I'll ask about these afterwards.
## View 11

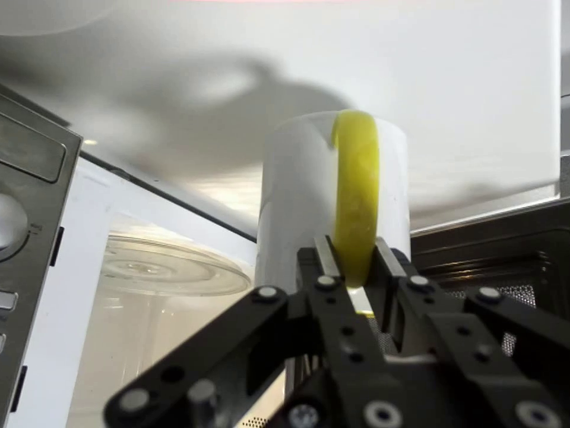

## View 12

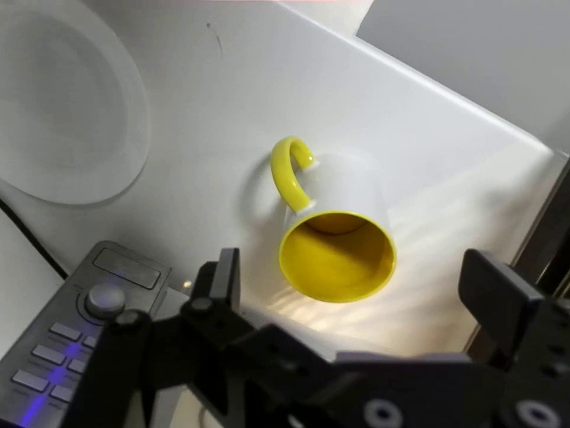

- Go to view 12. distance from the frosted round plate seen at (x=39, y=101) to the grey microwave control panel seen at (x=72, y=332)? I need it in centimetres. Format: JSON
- {"estimate_cm": 19.7}
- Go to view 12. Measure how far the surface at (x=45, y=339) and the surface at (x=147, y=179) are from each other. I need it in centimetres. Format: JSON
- {"estimate_cm": 15.8}
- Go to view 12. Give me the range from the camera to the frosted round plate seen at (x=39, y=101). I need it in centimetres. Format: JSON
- {"estimate_cm": 34.0}
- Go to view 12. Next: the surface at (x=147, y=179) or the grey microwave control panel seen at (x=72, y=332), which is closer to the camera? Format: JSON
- {"estimate": "grey microwave control panel seen at (x=72, y=332)"}
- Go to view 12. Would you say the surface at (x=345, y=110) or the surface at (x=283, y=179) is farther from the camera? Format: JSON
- {"estimate": "surface at (x=345, y=110)"}
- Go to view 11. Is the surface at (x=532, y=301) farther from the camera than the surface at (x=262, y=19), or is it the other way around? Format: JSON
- {"estimate": "surface at (x=532, y=301)"}
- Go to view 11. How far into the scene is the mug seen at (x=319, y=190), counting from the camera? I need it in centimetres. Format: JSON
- {"estimate_cm": 17.5}
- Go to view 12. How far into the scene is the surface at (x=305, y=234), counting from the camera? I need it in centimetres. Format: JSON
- {"estimate_cm": 35.3}
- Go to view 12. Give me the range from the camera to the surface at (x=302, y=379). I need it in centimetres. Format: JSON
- {"estimate_cm": 8.3}
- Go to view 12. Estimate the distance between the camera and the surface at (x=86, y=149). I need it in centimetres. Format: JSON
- {"estimate_cm": 36.0}
